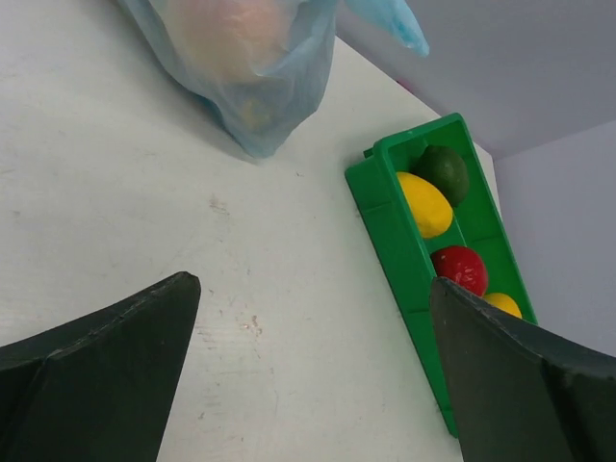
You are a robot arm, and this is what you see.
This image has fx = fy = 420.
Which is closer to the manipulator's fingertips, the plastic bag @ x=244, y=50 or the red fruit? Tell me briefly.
The plastic bag sits closer.
